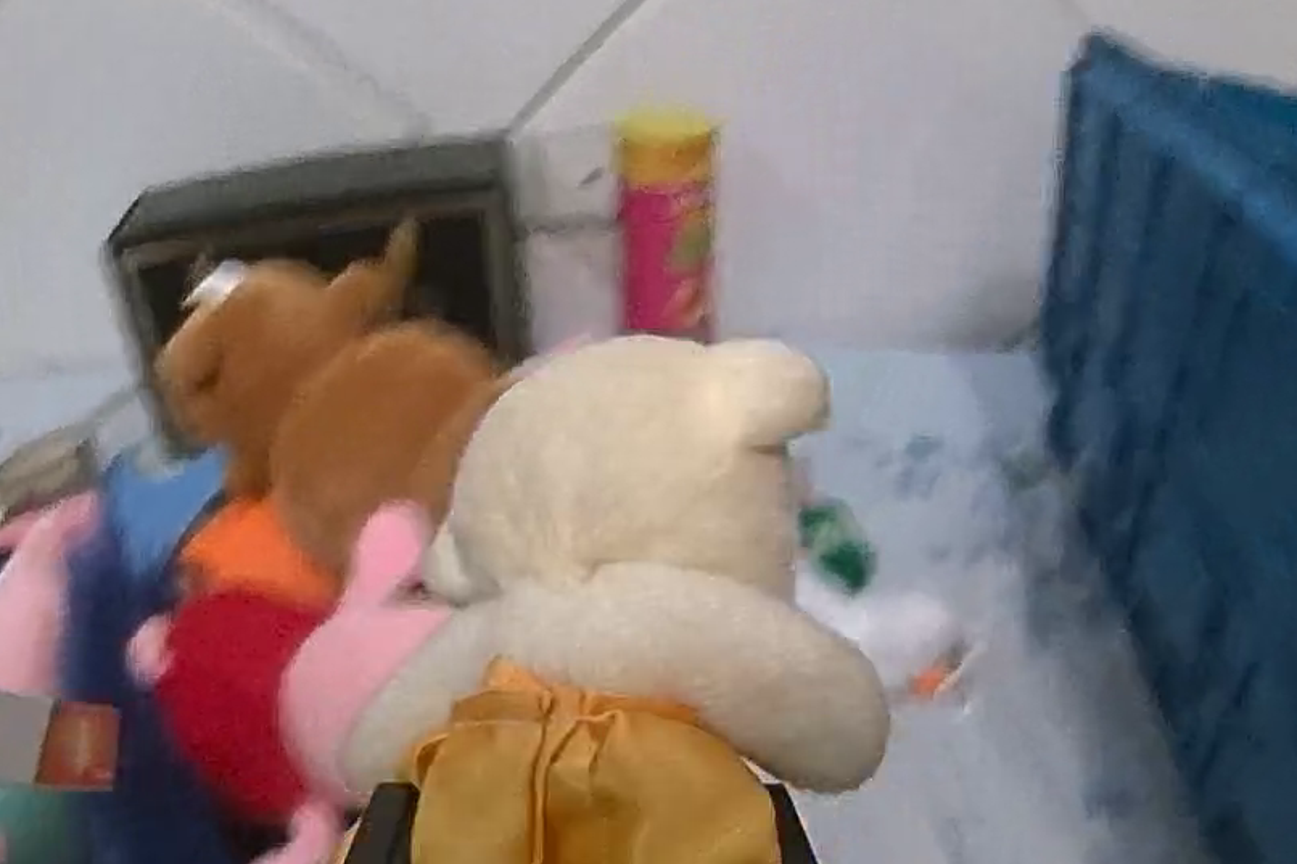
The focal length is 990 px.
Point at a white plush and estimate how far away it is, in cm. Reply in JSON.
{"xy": [615, 546], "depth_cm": 11.5}
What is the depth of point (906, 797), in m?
0.439
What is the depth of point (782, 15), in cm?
62.4
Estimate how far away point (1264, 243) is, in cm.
26.9
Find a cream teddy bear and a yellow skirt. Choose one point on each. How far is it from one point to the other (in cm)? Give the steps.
Cream teddy bear: pixel (623, 647), depth ≈ 10.8 cm
Yellow skirt: pixel (588, 835), depth ≈ 9.6 cm
Difference across the image ≈ 1.8 cm
Depth difference = 10.8 - 9.6 = 1.2 cm
Distance = √(difference across the image² + depth difference²) = √(1.8² + 1.2²) = 2.2 cm
